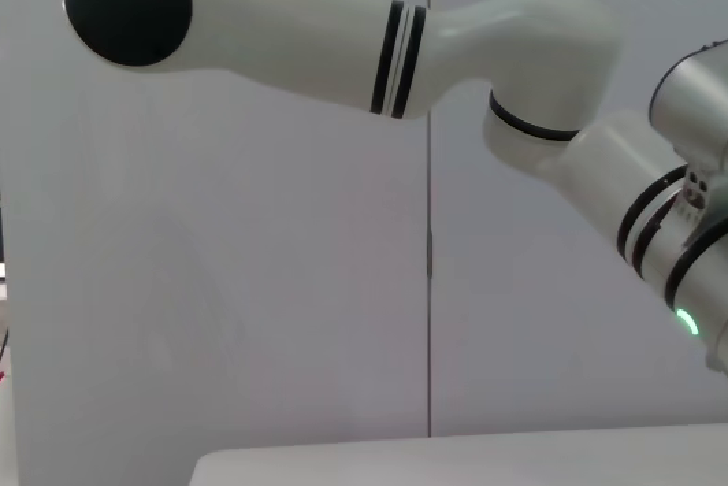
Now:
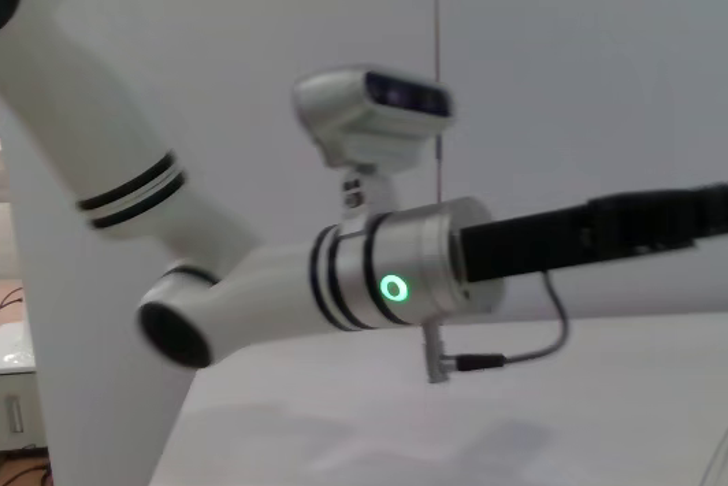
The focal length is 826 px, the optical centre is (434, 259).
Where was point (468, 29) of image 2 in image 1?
[454, 157]
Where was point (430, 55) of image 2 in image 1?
[419, 180]
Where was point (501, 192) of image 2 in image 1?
[486, 308]
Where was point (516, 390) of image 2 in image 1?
out of view
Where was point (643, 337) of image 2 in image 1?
[629, 448]
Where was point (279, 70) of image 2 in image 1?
[278, 194]
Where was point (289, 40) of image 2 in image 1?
[288, 166]
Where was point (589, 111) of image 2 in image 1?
[566, 232]
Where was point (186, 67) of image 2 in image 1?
[190, 191]
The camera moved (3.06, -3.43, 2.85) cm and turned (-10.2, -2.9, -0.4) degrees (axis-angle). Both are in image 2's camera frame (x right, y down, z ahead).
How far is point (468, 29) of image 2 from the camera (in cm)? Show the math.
Match in image 1: (454, 157)
Lens distortion: small
With the camera's turn undone = (454, 157) rotated by (10.2, 2.9, 0.4) degrees = (499, 2)
Disparity in x = 499 − 468 = 31 px
Pixels from centre = 499 − 434 = 65 px
Depth = (focal length × move right − pixels from centre × move ahead) / disparity = (826 × 3.06 − 65 × 2.85) / 31 = (2527.56 − 185.25) / 31 = 2342.31 / 31 = 75.6 cm
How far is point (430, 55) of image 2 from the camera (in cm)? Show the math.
Match in image 1: (419, 180)
Lens distortion: small
With the camera's turn undone = (419, 180) rotated by (10.2, 2.9, 0.4) degrees = (462, 27)
Disparity in x = 462 − 430 = 32 px
Pixels from centre = 462 − 434 = 28 px
Depth = (focal length × move right − pixels from centre × move ahead) / disparity = (826 × 3.06 − 28 × 2.85) / 32 = (2527.56 − 79.8) / 32 = 2447.76 / 32 = 76.5 cm
